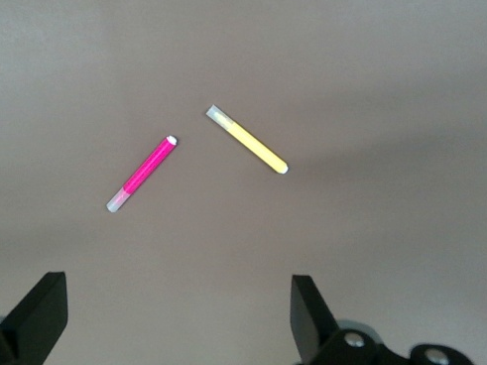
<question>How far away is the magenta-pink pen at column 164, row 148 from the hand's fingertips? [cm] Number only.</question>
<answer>35.4</answer>
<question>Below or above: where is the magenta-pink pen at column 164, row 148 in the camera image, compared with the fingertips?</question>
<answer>above</answer>
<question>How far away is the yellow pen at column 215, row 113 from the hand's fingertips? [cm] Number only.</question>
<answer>35.2</answer>
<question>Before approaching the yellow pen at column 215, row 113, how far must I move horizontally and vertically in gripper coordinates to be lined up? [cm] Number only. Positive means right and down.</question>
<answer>2.4, -6.0</answer>
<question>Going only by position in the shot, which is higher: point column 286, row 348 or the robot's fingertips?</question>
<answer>the robot's fingertips</answer>
